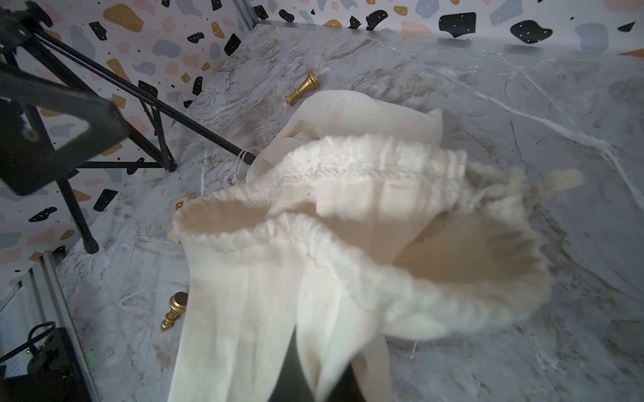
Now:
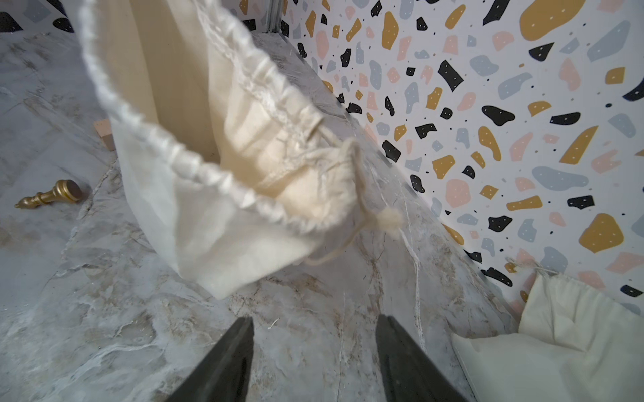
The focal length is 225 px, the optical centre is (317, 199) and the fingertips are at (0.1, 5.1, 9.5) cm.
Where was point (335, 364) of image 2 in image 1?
[538, 376]
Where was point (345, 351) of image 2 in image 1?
[544, 350]
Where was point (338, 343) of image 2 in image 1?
[526, 343]
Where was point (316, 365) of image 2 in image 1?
[506, 387]
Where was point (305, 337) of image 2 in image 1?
[467, 351]
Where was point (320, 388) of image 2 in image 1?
out of view
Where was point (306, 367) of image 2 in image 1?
[492, 395]
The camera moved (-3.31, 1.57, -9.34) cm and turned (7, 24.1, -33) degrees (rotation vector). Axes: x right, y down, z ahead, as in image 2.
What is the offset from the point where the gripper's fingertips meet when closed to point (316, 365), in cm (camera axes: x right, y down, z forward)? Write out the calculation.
Same point in image 1: (506, 387)
Lens distortion: small
Without the rotation = (506, 387) rotated by (-7, -24.1, 33) degrees = (272, 456)
Shift in y = 456 − 365 = 91 px
Pixels from centre = 456 − 199 = 257 px
Depth = (focal length × move down − pixels from centre × move ahead) / shift = (225 × 1.57 − 257 × (-9.34)) / 91 = (353.25 − (-2400.38)) / 91 = 2753.63 / 91 = 30.3 cm
Right of the camera ≈ -0.1 cm
Down from the camera ≈ 20.9 cm
Offset = (right, down, depth) − fingertips = (-0.1, 20.9, 30.3) − (0.1, 5.1, 9.5) = (-0.2, 15.8, 20.8) cm
If I closed now, would that point be between the fingertips? no
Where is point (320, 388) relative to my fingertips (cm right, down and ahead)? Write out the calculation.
Same point in image 1: out of view, so can't triangulate
Estimated depth ≈ 28.6 cm
Right of the camera ≈ 0.5 cm
Down from the camera ≈ 22.3 cm
Offset = (right, down, depth) − fingertips = (0.5, 22.3, 28.6) − (0.1, 5.1, 9.5) = (0.4, 17.2, 19.1) cm
If I closed now, would that point be between the fingertips? no
